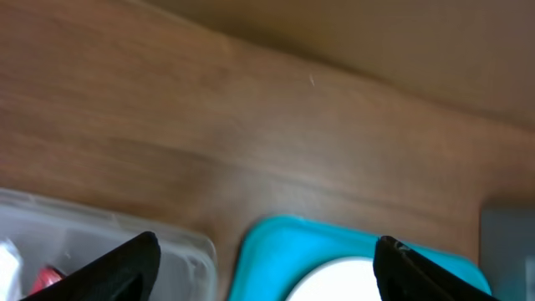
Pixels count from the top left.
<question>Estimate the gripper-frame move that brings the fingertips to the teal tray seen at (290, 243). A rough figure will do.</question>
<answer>0.03 meters right, 0.16 meters down, 0.16 meters forward</answer>
